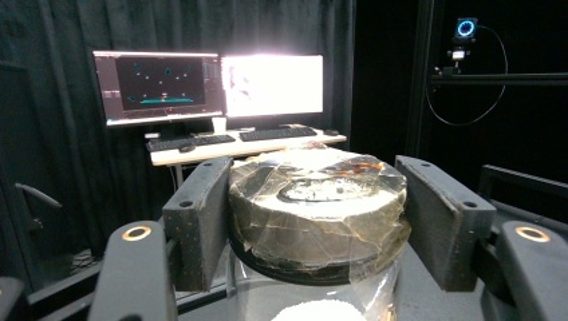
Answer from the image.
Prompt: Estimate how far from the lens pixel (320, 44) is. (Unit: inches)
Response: The depth is 86.1 inches.

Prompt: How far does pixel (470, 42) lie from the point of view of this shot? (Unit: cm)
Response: I'd say 116.2 centimetres.

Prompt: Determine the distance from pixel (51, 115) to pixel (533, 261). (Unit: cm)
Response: Straight line: 207.7 centimetres.

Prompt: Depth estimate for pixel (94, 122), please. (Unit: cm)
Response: I'd estimate 173.2 centimetres.

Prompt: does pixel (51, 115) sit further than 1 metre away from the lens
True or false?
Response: True.

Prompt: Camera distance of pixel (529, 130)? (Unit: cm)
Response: Maybe 99.6 centimetres.

